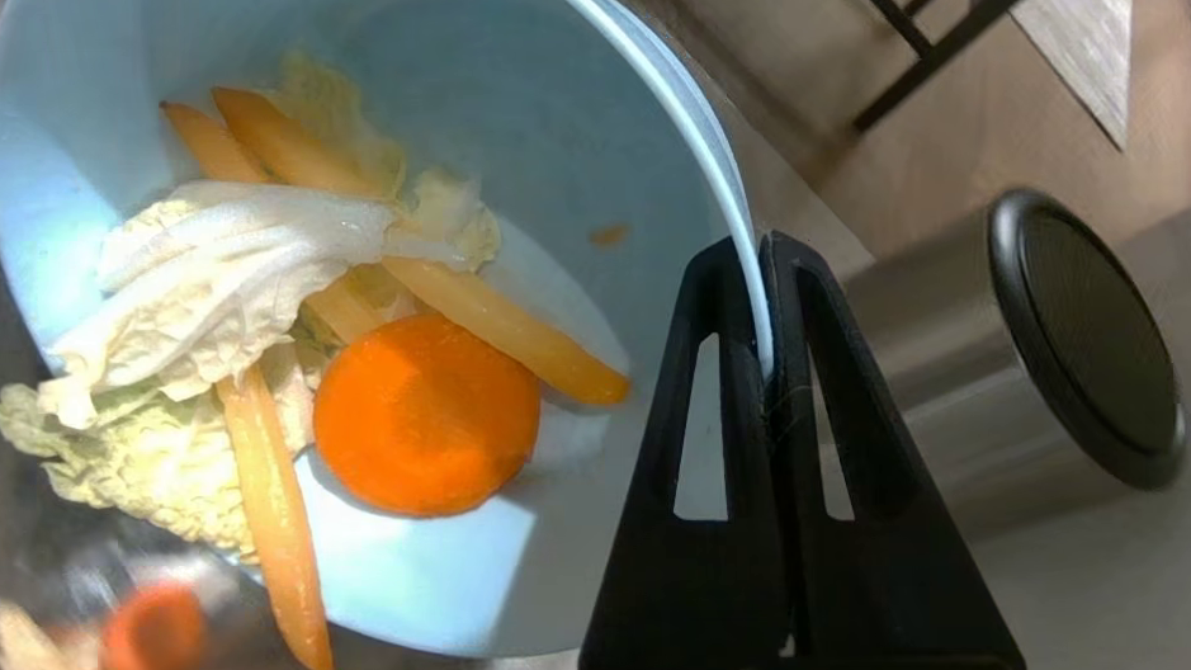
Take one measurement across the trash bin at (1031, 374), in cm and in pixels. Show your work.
Real size: about 18.7 cm
Endpoints: (957, 226), (1095, 502)
Size in pixels = sqrt((1095 - 957)^2 + (502 - 226)^2) = 309 px
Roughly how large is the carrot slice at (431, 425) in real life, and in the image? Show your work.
Real size: about 4.2 cm
Endpoints: (332, 365), (513, 475)
Size in pixels = sqrt((513 - 332)^2 + (475 - 365)^2) = 212 px
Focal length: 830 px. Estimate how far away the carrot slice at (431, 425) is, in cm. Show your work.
Depth = focal length * real size / size in pixels = 830 * 4.2 / 212 = 16.4 cm
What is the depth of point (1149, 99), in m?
2.011
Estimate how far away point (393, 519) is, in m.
0.169
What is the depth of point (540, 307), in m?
0.171
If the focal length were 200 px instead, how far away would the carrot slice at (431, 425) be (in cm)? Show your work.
Depth = focal length * real size / size in pixels = 200 * 4.2 / 212 = 4.0 cm
